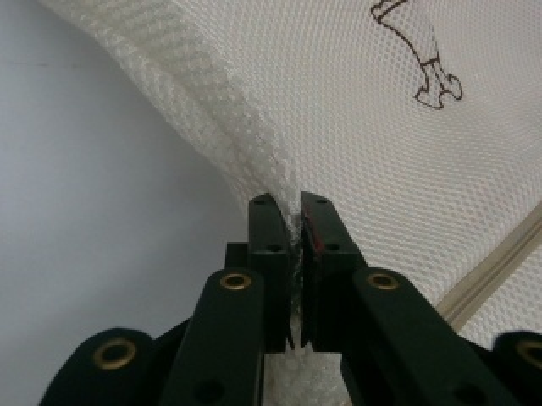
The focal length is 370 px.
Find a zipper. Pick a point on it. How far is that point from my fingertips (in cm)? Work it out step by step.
Where the fingertips would meet: pixel (281, 227), depth ≈ 11.4 cm
Zipper: pixel (481, 283), depth ≈ 17.7 cm
Forward = object depth − fingertip depth = 17.7 − 11.4 = 6.3 cm
Right of the fingertips ≈ 10.3 cm
Down from the fingertips ≈ 3.2 cm
Total distance = √(forward² + right² + down²) = √(6.3² + 10.3² + 3.2²) = 12.5 cm
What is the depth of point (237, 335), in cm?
6.0
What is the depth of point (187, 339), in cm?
5.9
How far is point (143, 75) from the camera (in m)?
0.141
